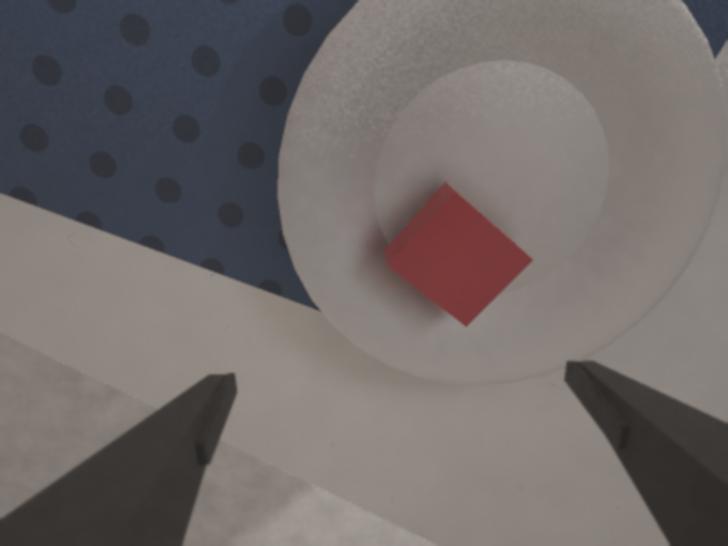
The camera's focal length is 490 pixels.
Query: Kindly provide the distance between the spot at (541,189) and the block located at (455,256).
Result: About 5.2 centimeters.
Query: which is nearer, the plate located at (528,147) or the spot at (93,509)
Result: The spot at (93,509) is nearer.
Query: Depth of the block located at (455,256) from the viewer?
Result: The camera is 20.0 centimeters from the block located at (455,256).
